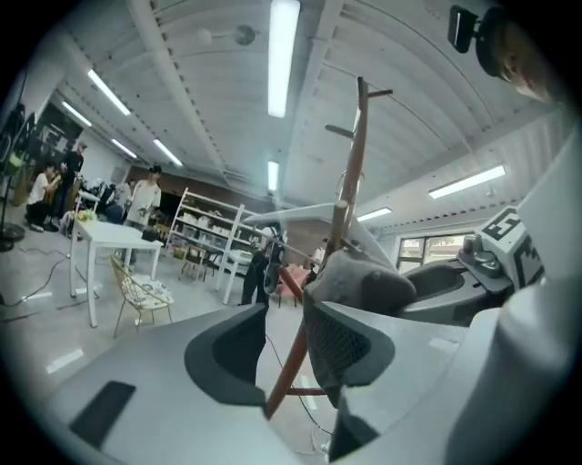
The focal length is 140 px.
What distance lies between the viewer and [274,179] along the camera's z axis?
112.53 inches

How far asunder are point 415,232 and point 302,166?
390.4 cm

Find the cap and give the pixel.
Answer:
[359, 278]

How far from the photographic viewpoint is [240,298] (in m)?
2.485

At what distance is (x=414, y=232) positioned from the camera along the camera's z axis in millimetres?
3417

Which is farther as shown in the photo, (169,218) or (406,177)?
(169,218)

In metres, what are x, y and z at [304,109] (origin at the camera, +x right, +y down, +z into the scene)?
(0.164, -1.478, 1.298)

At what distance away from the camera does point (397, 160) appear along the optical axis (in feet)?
5.518

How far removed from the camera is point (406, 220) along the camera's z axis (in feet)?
10.978

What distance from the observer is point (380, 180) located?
90.70 inches

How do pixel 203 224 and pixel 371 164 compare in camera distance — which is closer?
pixel 371 164

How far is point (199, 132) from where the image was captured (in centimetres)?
212.0

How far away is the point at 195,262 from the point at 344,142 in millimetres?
3327

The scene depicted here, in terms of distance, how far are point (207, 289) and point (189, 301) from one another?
0.664 meters

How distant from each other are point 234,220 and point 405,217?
199.21 inches

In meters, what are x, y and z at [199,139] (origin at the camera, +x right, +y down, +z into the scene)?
(-1.946, -2.029, 2.291)

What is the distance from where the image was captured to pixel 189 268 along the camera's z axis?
113.00 inches

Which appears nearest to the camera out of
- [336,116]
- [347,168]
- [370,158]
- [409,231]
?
[347,168]
